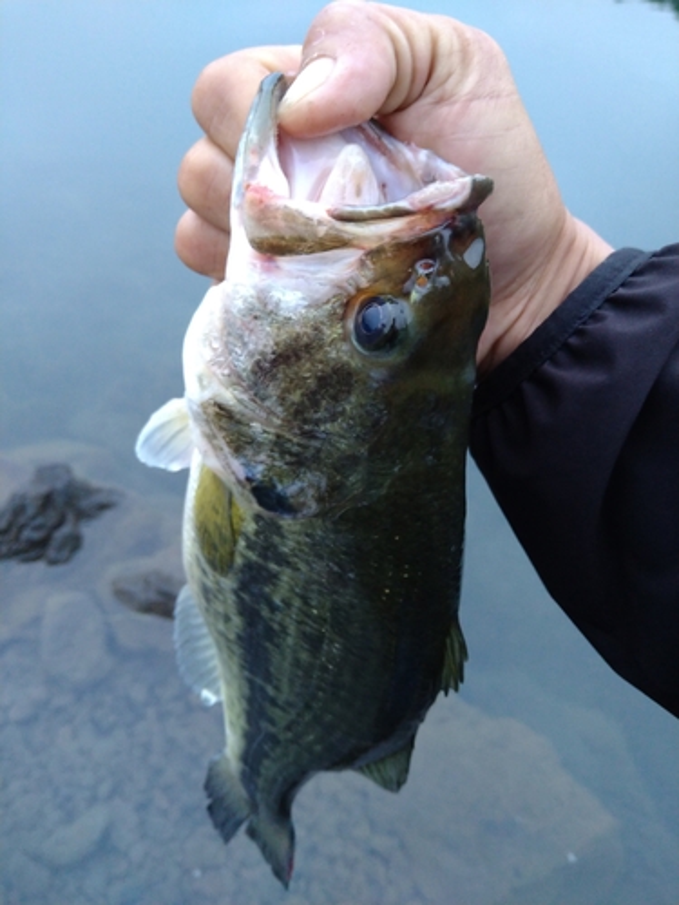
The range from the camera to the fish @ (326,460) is 0.336 metres.
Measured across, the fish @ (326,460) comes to 0.104 metres.
